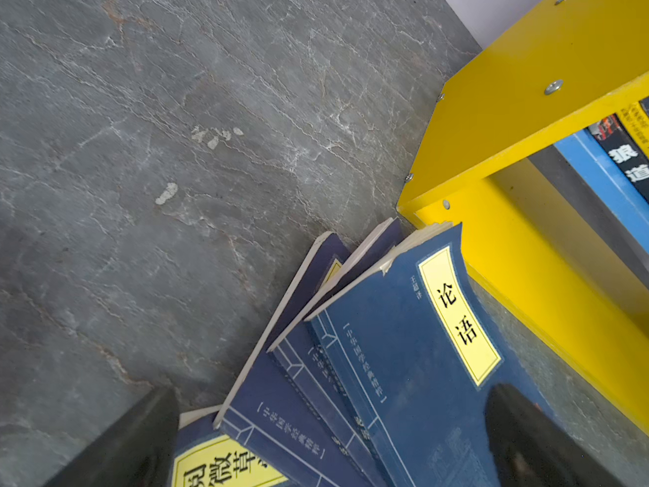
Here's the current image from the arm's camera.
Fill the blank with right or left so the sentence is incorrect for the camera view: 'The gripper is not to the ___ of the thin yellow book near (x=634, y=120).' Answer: left
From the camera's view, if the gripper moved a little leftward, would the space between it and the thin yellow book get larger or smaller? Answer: larger
